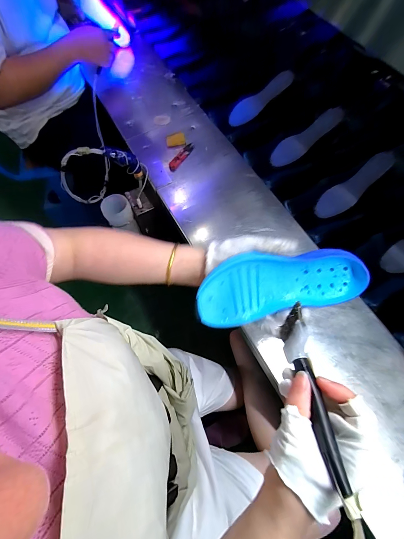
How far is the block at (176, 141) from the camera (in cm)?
71.2
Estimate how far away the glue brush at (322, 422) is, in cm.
23.5
